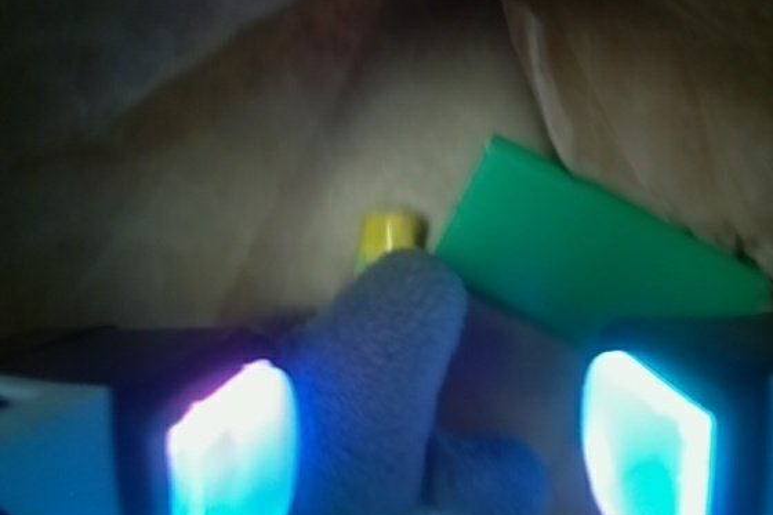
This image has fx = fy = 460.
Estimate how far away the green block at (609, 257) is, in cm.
8.6
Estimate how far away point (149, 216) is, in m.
0.083
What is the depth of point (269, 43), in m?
0.089
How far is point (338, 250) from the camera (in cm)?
10.1
